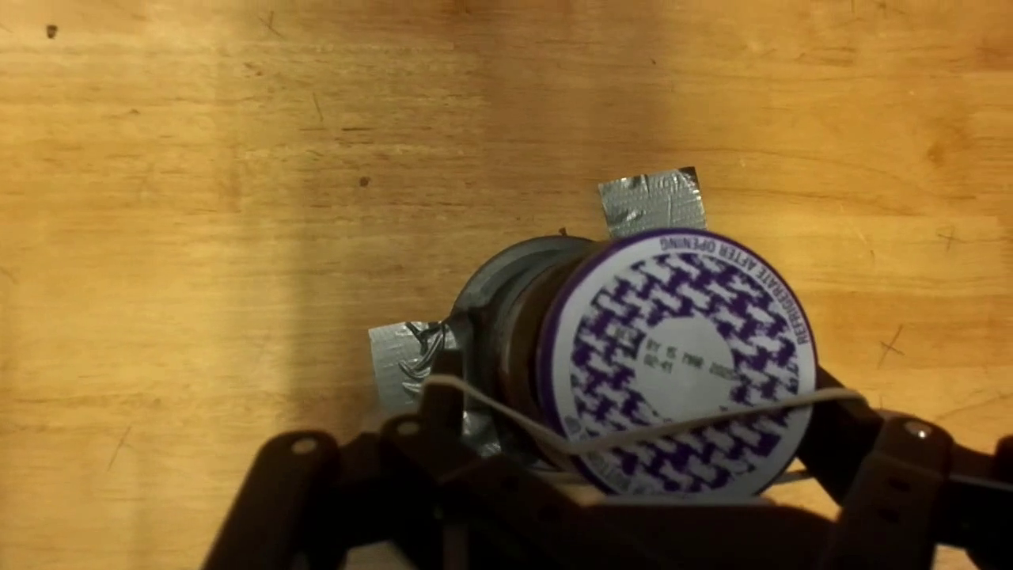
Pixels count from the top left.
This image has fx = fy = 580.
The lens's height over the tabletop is 0.263 m.
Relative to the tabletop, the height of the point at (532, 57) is 0.000 m.
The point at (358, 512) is 0.150 m above the tabletop.
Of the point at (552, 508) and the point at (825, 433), the point at (552, 508) is higher.
